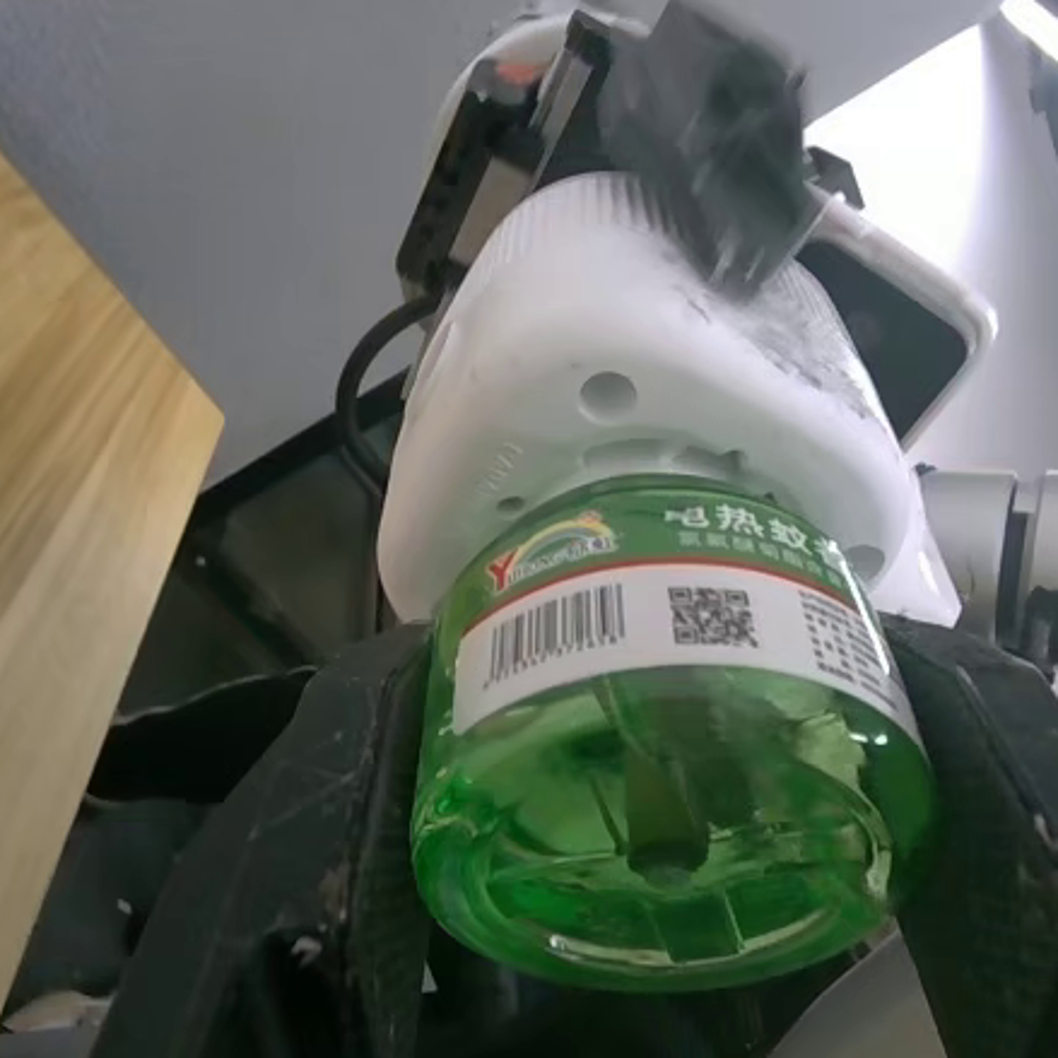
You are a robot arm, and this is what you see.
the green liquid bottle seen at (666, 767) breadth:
1.5 inches
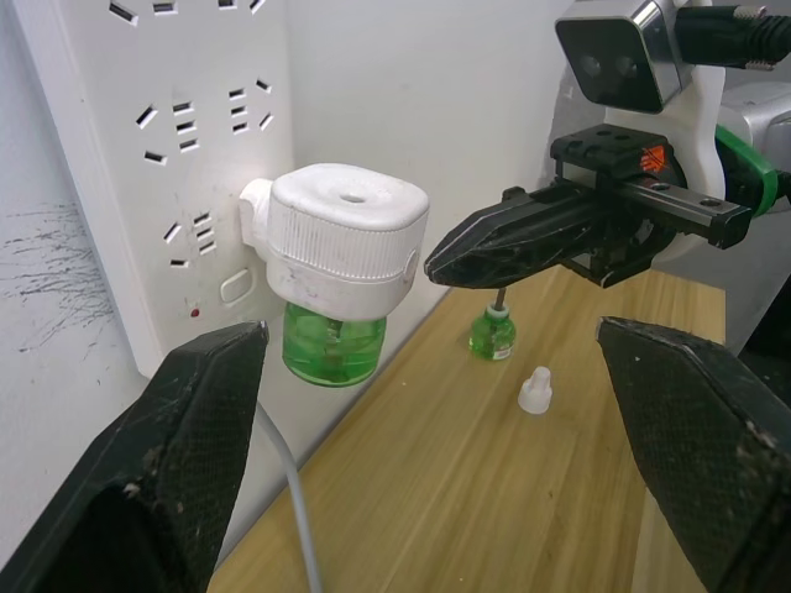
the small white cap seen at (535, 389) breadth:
1.1 inches
